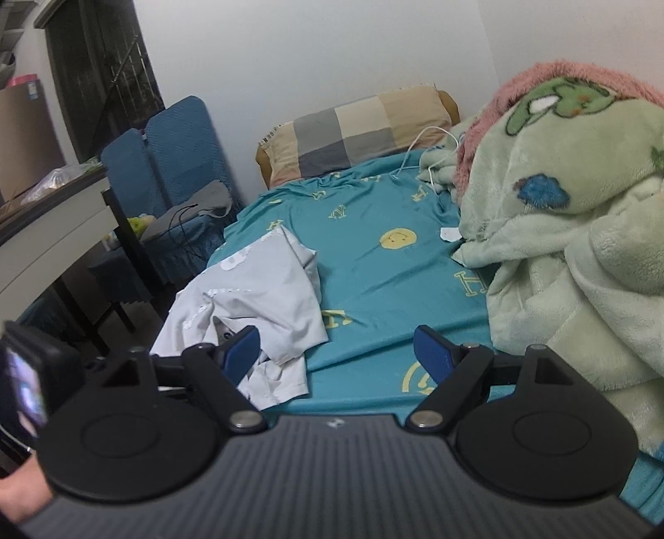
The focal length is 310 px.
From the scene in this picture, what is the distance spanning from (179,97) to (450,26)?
1306 millimetres

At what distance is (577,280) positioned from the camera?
20.1 cm

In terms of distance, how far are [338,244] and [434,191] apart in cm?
26.7

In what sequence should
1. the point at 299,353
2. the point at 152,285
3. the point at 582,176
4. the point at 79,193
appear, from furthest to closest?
the point at 152,285 > the point at 79,193 > the point at 299,353 > the point at 582,176

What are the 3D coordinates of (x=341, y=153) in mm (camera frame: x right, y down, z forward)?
(11, -353, 1001)

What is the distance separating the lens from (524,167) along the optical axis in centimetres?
28.9

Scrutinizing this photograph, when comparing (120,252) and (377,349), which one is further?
(120,252)

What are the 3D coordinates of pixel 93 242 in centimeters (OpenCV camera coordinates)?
(-70.0, -4.5, 67.8)

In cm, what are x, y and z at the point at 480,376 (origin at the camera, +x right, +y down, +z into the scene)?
(3.9, 3.2, 7.3)

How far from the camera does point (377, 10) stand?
0.985 metres

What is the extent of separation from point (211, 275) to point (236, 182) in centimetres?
113.3

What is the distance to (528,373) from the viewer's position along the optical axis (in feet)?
0.225

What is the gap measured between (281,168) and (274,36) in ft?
2.126

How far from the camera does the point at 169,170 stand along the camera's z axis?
1348 millimetres

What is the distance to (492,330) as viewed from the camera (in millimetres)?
307

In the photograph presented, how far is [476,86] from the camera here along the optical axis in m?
1.107

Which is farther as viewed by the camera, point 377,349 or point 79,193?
point 79,193

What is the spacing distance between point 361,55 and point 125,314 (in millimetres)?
1704

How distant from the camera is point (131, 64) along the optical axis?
117.3cm

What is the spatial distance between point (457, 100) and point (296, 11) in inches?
31.84

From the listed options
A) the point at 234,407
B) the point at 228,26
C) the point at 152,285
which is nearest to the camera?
the point at 234,407

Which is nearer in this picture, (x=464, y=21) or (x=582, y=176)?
(x=582, y=176)

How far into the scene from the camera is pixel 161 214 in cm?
138.2
